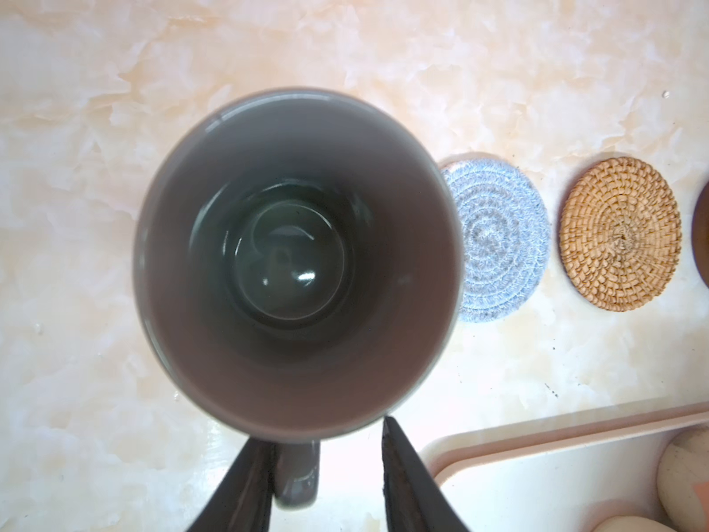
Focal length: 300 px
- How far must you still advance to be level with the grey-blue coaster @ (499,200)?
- About 13.8 centimeters along the axis.
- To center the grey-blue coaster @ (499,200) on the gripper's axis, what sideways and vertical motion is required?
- You'd move 11.6 centimeters right and 3.0 centimeters up.
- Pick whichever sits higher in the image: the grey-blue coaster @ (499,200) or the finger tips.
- In the image, the grey-blue coaster @ (499,200) appears higher than the finger tips.
